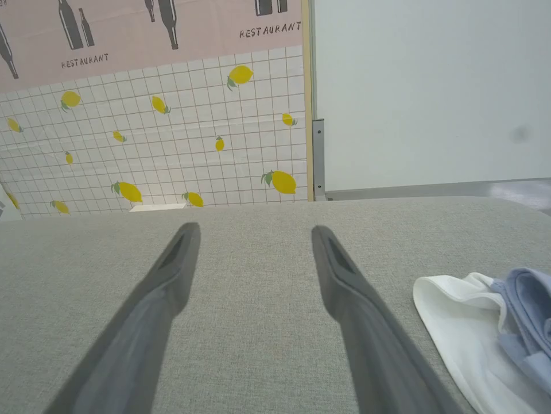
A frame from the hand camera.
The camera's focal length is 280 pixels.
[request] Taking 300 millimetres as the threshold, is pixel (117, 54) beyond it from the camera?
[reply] yes
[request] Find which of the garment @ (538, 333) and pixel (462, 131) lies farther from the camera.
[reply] pixel (462, 131)
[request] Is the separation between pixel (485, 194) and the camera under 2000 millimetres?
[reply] yes
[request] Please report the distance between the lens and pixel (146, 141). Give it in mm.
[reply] approximately 956 millimetres
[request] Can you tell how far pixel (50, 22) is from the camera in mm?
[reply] approximately 791 millimetres
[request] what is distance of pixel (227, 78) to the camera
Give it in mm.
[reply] approximately 856 millimetres
